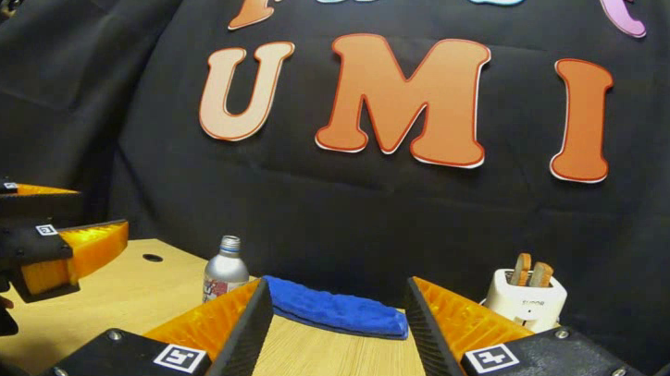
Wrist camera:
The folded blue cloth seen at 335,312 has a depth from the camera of five hundred twenty-three millimetres.
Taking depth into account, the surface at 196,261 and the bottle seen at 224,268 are four hundred thirty-seven millimetres apart.
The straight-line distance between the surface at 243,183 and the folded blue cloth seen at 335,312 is four hundred millimetres.
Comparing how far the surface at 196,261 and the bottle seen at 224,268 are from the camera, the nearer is the bottle seen at 224,268.
